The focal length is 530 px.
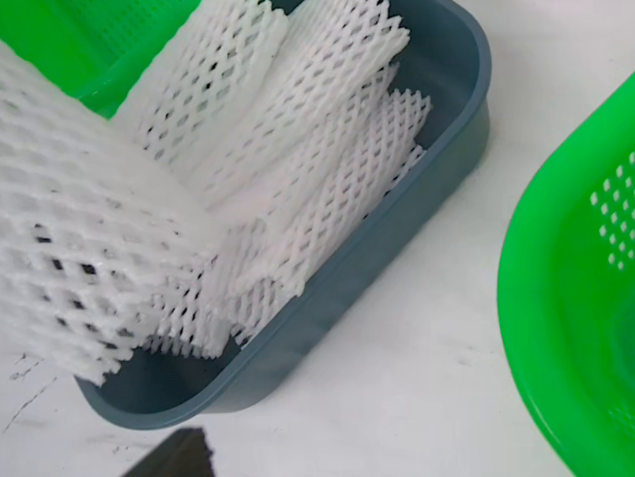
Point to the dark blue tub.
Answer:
[466, 75]

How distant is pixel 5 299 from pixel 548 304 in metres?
0.172

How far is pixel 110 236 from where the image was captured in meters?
0.192

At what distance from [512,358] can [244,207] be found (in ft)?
0.467

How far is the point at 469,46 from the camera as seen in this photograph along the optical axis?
26.2cm

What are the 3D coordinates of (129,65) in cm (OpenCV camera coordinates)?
(-9.3, -8.6, 30.4)

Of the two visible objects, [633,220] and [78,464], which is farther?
[78,464]

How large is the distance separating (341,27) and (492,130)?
0.107 meters

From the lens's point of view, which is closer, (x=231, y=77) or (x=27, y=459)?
(x=231, y=77)

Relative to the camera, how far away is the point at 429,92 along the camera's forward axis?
323mm

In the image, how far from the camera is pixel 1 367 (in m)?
0.406

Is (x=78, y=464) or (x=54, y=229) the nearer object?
(x=54, y=229)

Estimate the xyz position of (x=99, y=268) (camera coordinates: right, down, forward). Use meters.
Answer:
(-0.064, 0.007, 0.193)

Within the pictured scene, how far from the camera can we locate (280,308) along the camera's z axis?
0.865ft

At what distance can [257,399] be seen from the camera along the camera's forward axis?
0.982 ft

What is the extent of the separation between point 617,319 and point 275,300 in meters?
0.162

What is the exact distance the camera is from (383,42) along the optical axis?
0.846 feet

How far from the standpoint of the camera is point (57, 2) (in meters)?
0.520
